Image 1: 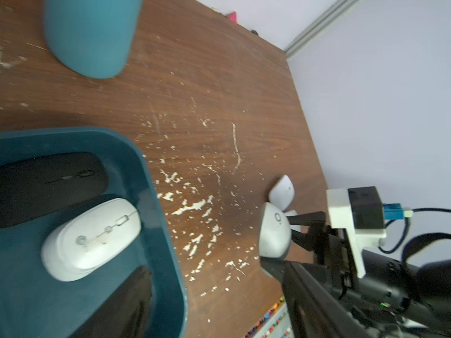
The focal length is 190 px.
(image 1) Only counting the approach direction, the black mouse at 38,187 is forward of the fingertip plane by 3.8 inches.
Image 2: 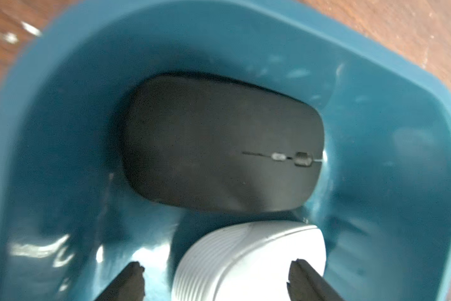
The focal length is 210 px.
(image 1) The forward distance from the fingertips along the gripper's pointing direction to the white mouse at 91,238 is 3.3 inches.
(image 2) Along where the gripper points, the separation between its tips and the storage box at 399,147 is 1.1 inches.
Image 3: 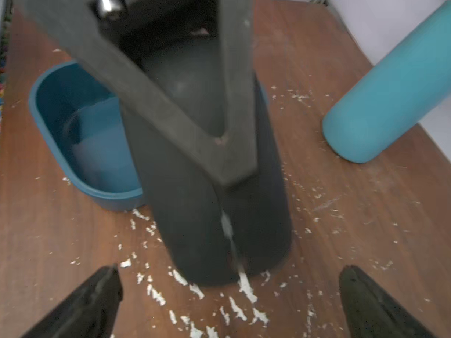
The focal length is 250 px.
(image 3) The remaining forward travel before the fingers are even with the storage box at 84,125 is 8.4 inches.
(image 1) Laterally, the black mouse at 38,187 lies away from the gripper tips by 6.9 inches to the left.
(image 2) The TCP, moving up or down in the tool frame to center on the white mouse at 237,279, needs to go 0.1 inches down.
